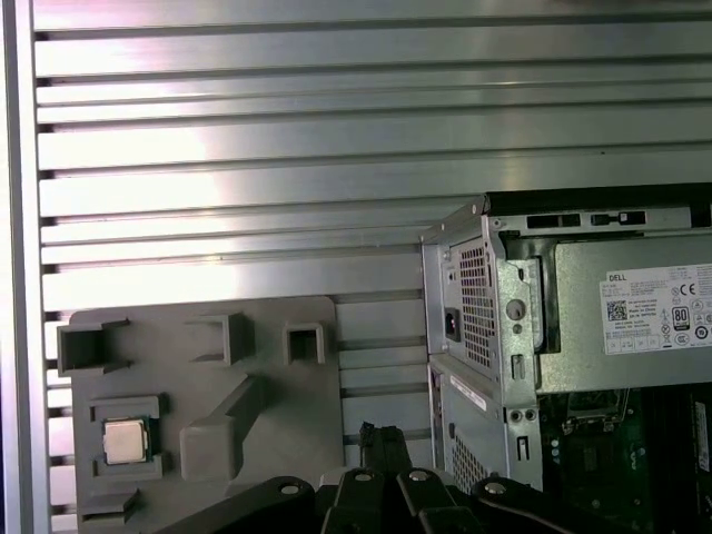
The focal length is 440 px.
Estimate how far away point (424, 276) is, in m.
0.371
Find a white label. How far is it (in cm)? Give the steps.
Pixel: (653, 308)
Edges: (655, 268), (661, 350)
Apparent span = sqrt((661 - 655)^2 + (350 - 268)^2) = 82 px
Physical span: about 4.2 cm
Depth = focal length * physical span / apparent span = 440 * 4.2 / 82 = 22.5 cm
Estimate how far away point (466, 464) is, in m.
0.268
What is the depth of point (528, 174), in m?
0.386
